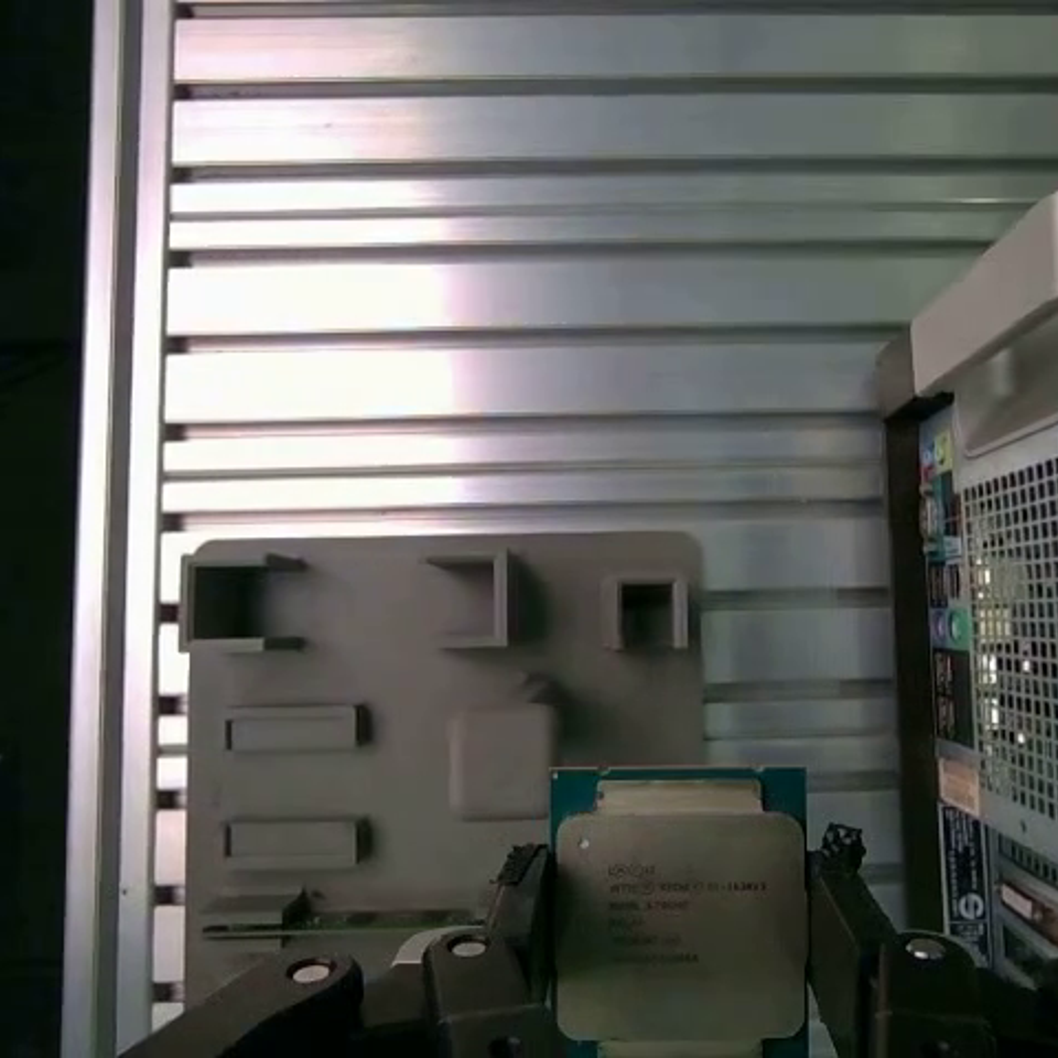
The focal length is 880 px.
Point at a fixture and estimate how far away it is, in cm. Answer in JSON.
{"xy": [362, 664], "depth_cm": 37.2}
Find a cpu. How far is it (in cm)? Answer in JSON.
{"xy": [679, 924], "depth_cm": 14.8}
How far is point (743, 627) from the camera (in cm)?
38.4
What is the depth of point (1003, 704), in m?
0.303
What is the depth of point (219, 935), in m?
0.339
